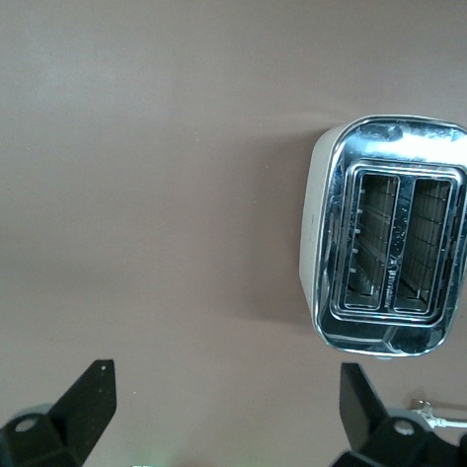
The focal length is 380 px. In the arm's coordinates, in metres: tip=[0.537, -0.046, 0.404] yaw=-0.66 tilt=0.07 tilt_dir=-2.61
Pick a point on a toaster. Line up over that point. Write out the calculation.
Toaster: at (391, 249)
Spot straight below the gripper: (253, 221)
Error right in the picture: about 0.143 m
Error up in the picture: about 0.000 m
Picture right, in the arm's axes = (cos(yaw), sin(yaw)) = (cos(-0.66), sin(-0.66)) = (0.790, -0.613)
Picture up, in the arm's axes = (-sin(yaw), cos(yaw)) = (0.613, 0.790)
Move = error right * picture right + error up * picture up = 0.143 * (0.790, -0.613) + 0.000 * (0.613, 0.790) = (0.113, -0.088) m
Target = tip + move = (0.537, -0.046) + (0.113, -0.088) = (0.650, -0.134) m
Length of the move = sqrt(0.113^2 + (-0.088)^2) = 0.143 m
Already lined up (within 0.02 m)? 0.143 >= 0.02, so no
